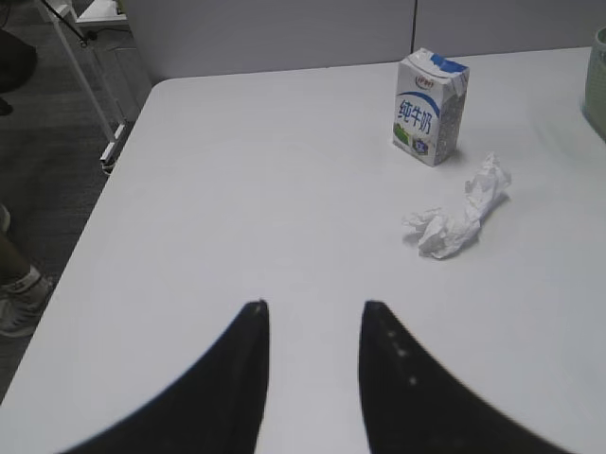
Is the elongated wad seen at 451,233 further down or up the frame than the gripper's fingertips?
up
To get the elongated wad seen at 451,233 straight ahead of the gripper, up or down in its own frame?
down
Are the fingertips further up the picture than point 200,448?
yes
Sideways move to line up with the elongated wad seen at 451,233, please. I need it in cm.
13.2 cm right
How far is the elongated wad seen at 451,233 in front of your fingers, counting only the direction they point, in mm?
around 294 mm
